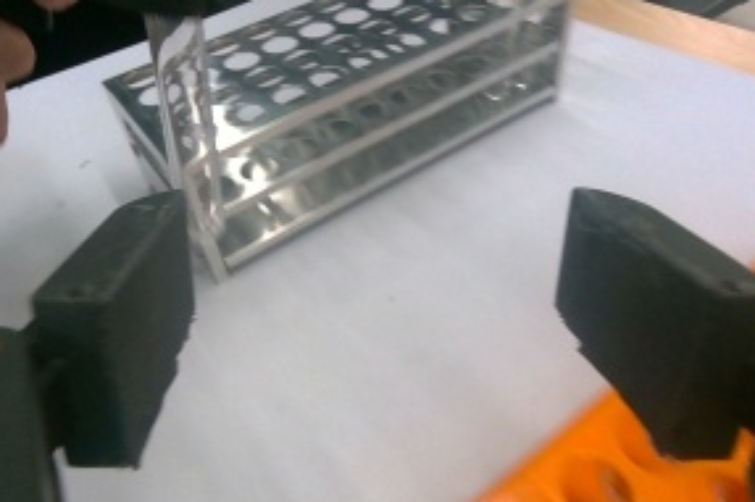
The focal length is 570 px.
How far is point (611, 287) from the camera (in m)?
0.08
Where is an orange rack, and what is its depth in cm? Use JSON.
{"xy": [598, 492], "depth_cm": 15.0}
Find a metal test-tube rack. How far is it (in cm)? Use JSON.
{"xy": [359, 82], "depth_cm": 26.7}
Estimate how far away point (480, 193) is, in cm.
31.1
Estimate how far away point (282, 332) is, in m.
0.26
